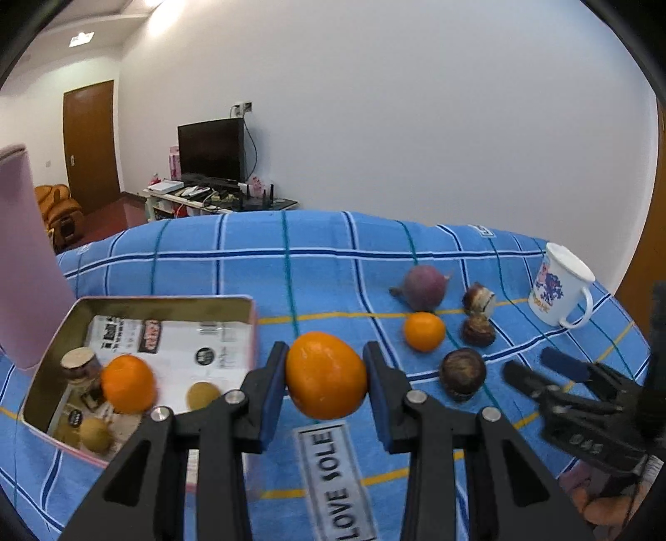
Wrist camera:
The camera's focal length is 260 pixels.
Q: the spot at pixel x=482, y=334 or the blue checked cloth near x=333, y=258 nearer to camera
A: spot at pixel x=482, y=334
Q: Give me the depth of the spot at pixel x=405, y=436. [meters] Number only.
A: 0.065
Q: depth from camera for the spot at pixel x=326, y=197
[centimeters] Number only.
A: 142.0
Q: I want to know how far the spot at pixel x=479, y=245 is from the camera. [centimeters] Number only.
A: 32.6
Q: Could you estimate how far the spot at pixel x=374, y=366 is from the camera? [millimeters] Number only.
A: 97
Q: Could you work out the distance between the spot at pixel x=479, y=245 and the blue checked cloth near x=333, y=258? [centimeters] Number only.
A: 22.4
